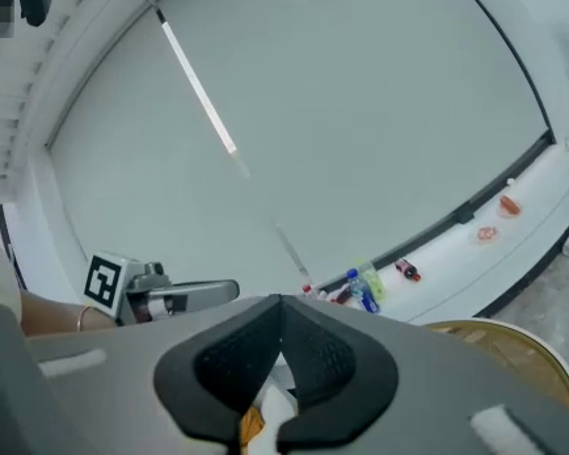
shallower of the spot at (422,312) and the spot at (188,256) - The spot at (422,312).
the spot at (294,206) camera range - 34.8 in.
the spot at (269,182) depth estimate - 34.5 in.
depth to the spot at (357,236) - 34.3 in.
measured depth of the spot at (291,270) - 37.9 in.
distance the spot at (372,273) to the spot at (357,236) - 7.4 in.
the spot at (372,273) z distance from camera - 29.6 in.
